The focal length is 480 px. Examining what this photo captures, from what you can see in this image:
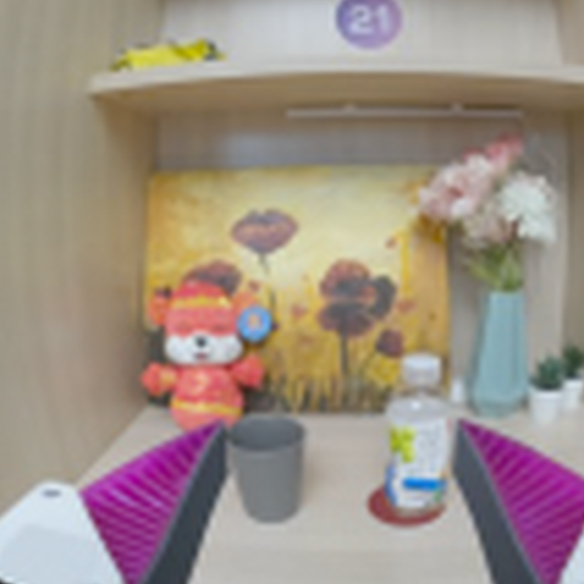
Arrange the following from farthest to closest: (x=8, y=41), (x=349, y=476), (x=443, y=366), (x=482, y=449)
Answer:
(x=443, y=366), (x=349, y=476), (x=8, y=41), (x=482, y=449)

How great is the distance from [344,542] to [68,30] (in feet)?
2.210

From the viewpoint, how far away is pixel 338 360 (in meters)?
0.753

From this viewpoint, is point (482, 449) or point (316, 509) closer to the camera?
point (482, 449)

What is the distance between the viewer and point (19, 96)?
426 millimetres

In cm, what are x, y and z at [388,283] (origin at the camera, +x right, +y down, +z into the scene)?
(15.0, -1.2, 74.6)

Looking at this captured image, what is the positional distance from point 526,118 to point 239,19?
0.550 m

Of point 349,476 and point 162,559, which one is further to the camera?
point 349,476

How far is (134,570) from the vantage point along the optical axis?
8.5 cm

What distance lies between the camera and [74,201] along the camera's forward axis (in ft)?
1.876

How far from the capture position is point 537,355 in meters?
0.817

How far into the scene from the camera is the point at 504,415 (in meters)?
0.692

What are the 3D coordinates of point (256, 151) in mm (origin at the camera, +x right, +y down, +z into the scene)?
(-65, -242, 811)

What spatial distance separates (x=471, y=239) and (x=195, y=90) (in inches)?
17.75

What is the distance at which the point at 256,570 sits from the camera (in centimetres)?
41.2

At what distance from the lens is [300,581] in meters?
0.396

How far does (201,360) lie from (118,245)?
0.712 feet

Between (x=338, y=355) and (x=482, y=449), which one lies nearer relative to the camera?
(x=482, y=449)

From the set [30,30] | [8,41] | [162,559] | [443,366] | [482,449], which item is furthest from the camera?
[443,366]

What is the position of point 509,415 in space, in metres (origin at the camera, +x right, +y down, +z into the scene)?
(0.341, 0.206, 0.699)

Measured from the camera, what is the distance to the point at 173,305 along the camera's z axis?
2.310 feet

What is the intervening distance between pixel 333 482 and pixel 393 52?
694mm

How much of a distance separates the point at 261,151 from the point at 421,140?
0.909 feet
